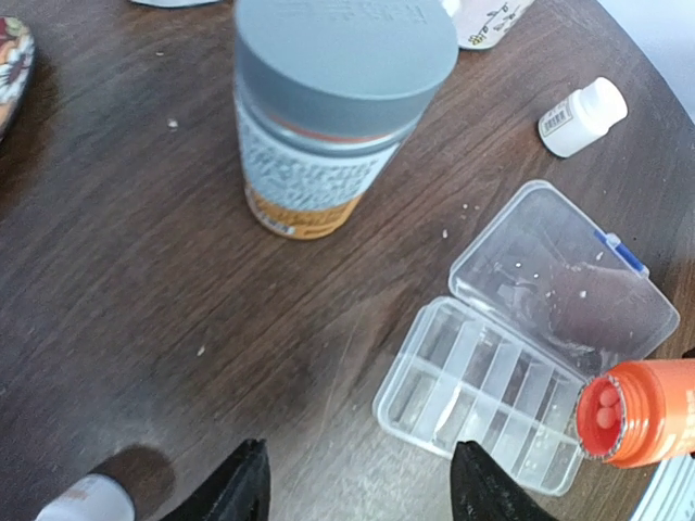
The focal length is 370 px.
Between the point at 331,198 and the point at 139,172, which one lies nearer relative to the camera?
the point at 331,198

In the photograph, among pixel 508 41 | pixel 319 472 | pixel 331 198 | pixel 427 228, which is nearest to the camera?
pixel 331 198

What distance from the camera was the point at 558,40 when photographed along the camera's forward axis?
25.8 cm

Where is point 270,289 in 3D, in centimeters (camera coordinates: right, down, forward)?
(-3.8, 0.8, 15.8)

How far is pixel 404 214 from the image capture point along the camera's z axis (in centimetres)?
18.1

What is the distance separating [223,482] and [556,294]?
0.519ft

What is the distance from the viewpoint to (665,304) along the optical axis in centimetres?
14.1

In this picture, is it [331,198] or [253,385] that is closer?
[331,198]

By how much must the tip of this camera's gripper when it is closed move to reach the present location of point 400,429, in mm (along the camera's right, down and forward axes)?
(18, 17, 58)

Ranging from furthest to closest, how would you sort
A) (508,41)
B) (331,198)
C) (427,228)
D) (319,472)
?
(508,41), (427,228), (319,472), (331,198)

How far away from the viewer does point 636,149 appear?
256 mm

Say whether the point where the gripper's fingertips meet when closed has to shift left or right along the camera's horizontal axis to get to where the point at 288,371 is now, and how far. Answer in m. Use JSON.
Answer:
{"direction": "left", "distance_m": 0.031}

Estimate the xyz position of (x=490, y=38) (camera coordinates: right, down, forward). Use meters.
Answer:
(0.090, -0.157, 0.202)

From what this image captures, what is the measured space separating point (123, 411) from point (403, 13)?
0.177 metres

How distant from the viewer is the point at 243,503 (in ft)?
0.236

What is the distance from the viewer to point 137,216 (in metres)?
0.148

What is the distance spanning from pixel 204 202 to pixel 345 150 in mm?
101

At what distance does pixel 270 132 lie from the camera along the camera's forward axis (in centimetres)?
8.2

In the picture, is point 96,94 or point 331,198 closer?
point 331,198

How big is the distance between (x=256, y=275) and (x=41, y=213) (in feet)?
0.393

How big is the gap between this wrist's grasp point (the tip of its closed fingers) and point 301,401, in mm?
64

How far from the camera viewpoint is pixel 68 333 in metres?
0.130

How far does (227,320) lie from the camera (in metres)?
0.151

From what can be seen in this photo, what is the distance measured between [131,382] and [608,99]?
29.2cm

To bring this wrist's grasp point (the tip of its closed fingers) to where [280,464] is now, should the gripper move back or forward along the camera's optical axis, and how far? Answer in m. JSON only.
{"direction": "forward", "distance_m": 0.051}

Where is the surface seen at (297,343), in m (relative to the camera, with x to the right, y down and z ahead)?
(-0.026, 0.032, 0.156)

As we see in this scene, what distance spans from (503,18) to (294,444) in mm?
268
